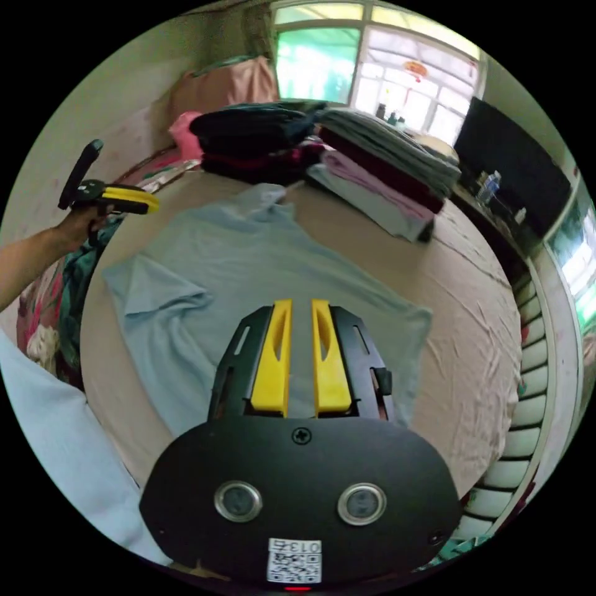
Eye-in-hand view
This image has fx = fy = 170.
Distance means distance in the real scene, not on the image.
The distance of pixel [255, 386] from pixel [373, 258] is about 29.6 cm.
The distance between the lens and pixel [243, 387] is 6.3 cm.
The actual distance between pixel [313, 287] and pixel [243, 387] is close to 20.0 cm.
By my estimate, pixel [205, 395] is 17.5 cm from the camera.
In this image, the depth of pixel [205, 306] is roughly 22.6 cm.
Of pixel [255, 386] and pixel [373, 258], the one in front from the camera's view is pixel [255, 386].
